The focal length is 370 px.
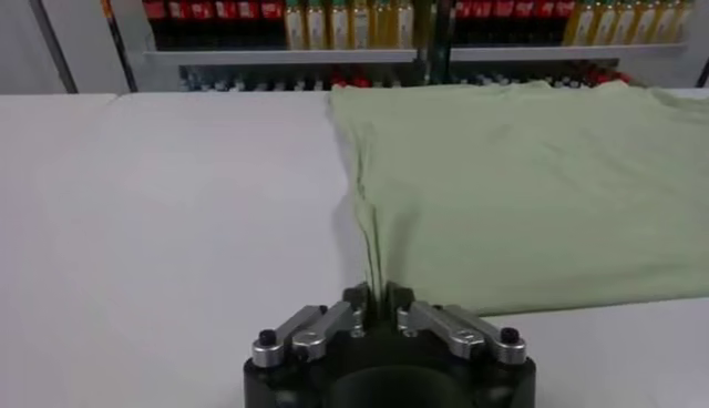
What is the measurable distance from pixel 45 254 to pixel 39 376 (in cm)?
10.3

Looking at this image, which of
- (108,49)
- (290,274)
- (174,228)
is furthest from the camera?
(108,49)

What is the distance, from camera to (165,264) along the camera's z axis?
9.77 inches

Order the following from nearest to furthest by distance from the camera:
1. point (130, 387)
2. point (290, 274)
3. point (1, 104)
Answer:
1. point (130, 387)
2. point (290, 274)
3. point (1, 104)

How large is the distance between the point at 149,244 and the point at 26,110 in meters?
0.349

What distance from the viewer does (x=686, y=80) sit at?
1.332 m

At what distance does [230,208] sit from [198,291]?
84 millimetres

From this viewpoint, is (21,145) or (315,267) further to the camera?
(21,145)

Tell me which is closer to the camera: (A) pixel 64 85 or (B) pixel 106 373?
(B) pixel 106 373

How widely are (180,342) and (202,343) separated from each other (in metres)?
0.012

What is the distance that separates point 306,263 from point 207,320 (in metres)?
0.072

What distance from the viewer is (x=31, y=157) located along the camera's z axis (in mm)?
359

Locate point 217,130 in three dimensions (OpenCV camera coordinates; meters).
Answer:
(-0.153, -0.089, 0.408)

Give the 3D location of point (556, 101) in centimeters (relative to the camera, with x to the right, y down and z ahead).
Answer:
(26.0, -13.9, 46.7)

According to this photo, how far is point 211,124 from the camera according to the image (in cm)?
41.8

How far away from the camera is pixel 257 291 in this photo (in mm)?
232

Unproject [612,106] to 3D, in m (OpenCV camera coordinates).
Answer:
(0.321, -0.128, 0.451)

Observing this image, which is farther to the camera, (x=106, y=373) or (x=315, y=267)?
(x=315, y=267)

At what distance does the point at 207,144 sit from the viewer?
0.382m

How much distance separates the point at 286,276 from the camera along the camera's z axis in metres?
0.242

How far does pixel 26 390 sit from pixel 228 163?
222 millimetres

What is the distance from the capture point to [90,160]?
0.356 metres

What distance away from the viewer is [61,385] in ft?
0.599
